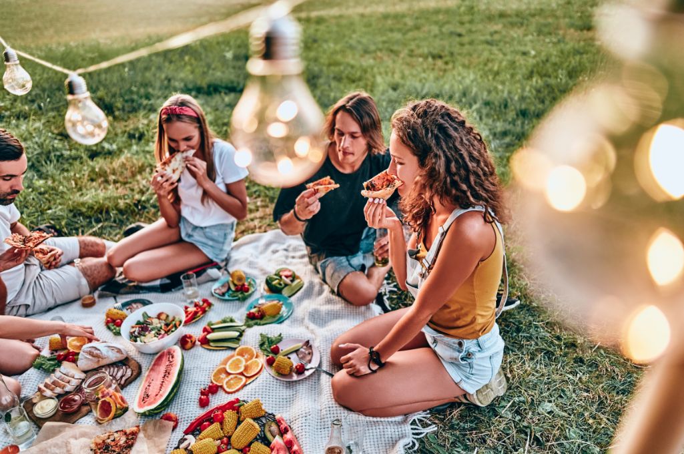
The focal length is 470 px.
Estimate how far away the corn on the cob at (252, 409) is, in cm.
287.9
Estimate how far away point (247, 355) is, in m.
3.402
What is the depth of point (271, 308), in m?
3.773
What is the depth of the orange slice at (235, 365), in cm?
328.9
